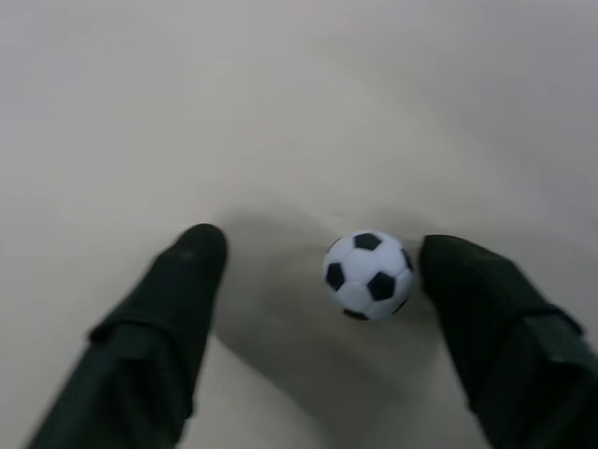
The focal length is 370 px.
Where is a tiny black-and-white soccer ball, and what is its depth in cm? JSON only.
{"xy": [368, 275], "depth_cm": 8.2}
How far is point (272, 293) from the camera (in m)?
0.099
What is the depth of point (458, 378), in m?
0.078
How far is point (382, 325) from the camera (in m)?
0.093
